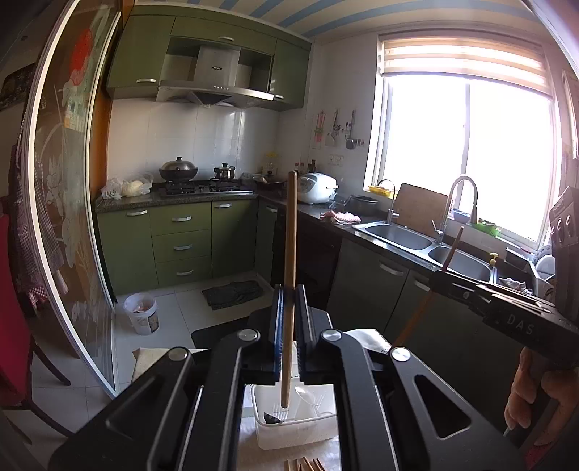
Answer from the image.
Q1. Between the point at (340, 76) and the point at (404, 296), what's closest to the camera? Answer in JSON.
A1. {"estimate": "point at (404, 296)"}

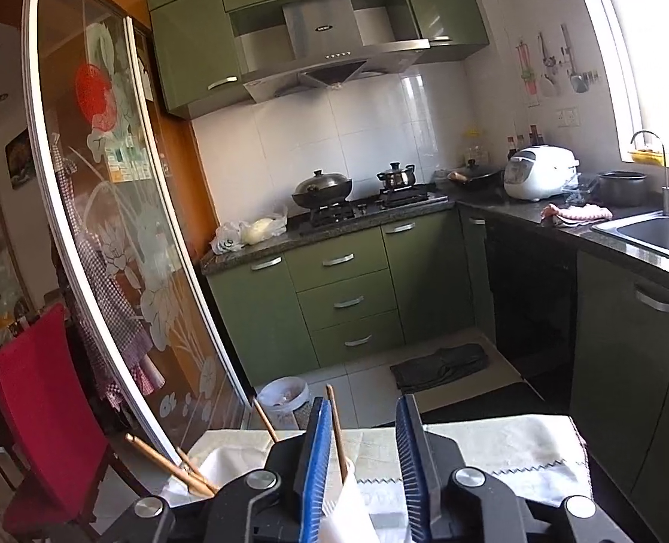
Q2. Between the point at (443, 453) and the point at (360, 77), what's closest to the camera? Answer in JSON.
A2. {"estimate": "point at (443, 453)"}

